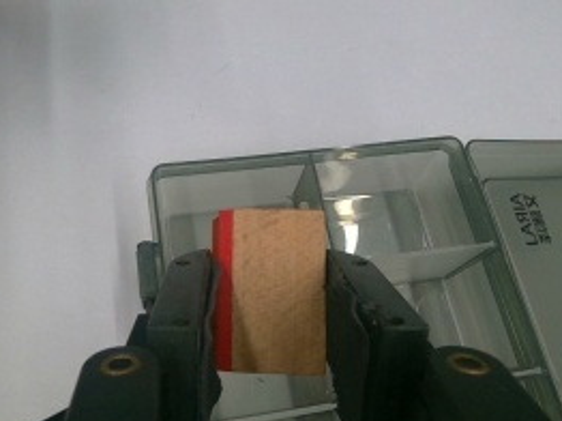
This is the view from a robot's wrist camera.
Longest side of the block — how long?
3.0 centimeters.
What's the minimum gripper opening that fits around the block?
2.0 centimeters.
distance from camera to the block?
8.5 centimeters.
